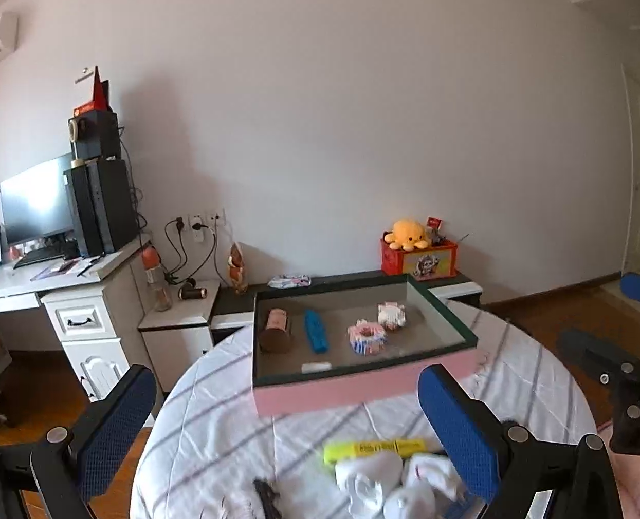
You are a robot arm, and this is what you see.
(1) Estimate the camera's range to the round desk @ x=524, y=364. [mm] No need to be exact.
Solution: Approx. 356 mm
(2) Find the distance between the pink box @ x=333, y=395 and the camera. [mm] No need to be exact.
Solution: Approx. 327 mm
(3) hey which is further back, point x=495, y=348 or point x=309, y=3
Solution: Point x=309, y=3
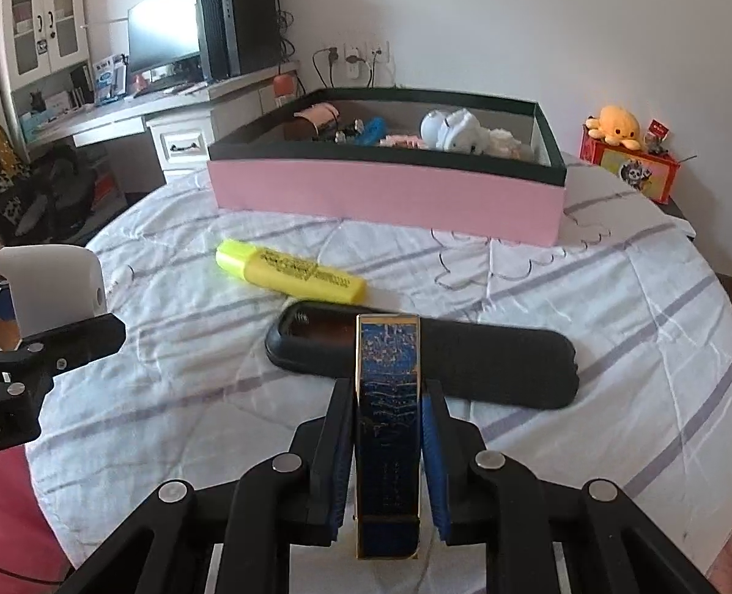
(4) Estimate the camera's range to the yellow highlighter @ x=295, y=270. [mm] No need to be exact.
Solution: Approx. 209 mm
(5) Find the distance between point x=657, y=194 and the camera. [mm] No need to be exact.
Solution: Approx. 921 mm
(6) hey which is further back, point x=419, y=44 or point x=598, y=213
Solution: Point x=419, y=44
